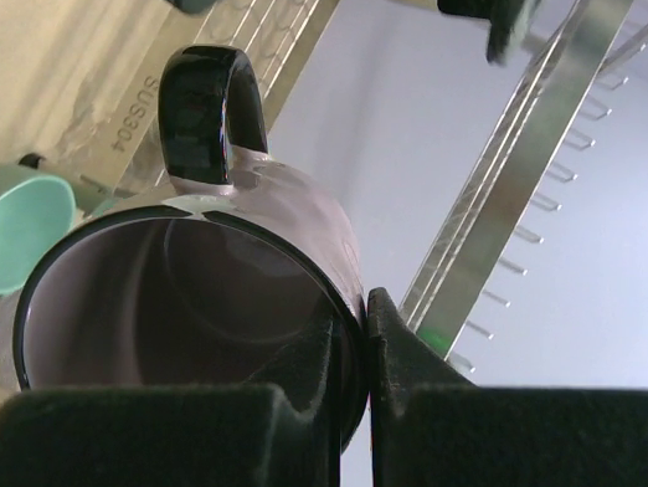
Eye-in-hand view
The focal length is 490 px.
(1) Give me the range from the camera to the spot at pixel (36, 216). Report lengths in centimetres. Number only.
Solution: 38.8
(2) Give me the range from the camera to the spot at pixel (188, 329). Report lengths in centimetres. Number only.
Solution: 16.7
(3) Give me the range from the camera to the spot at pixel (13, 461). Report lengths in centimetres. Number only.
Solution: 3.3
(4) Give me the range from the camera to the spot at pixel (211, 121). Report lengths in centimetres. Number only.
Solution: 11.2
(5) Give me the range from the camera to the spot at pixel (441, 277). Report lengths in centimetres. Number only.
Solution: 38.6
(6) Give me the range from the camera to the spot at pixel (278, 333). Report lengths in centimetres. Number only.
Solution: 17.1
